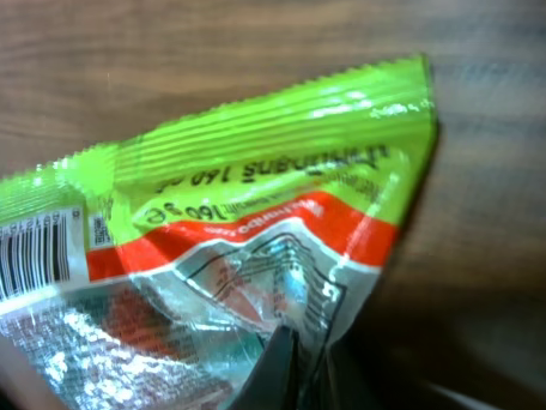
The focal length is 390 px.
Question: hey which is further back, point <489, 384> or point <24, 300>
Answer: point <24, 300>

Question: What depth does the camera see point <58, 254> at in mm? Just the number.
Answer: 128

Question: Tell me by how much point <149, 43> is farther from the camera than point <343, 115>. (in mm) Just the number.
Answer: 28

